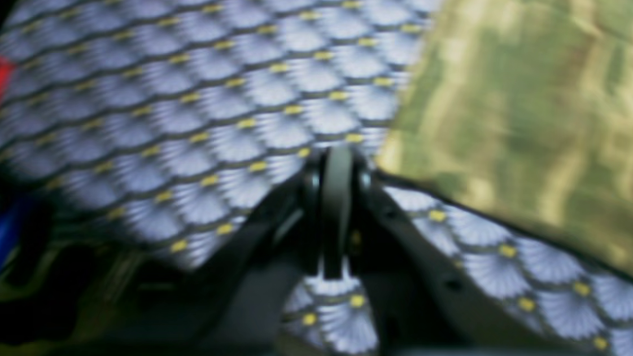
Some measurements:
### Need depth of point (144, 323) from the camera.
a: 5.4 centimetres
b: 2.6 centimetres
a: 5.4 centimetres

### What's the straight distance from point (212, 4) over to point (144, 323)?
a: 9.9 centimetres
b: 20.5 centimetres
b: 20.5 centimetres

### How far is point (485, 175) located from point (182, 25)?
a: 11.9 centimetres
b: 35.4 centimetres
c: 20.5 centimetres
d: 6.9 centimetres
c: 20.5 centimetres

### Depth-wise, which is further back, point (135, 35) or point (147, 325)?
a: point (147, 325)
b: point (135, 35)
b: point (135, 35)

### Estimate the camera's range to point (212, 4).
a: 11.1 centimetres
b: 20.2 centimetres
b: 20.2 centimetres

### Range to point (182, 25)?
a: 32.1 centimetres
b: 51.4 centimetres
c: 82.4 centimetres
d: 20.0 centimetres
d: 20.0 centimetres

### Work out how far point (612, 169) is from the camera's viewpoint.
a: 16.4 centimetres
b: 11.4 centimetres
a: 16.4 centimetres

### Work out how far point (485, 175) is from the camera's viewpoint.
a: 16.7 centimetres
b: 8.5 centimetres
a: 16.7 centimetres

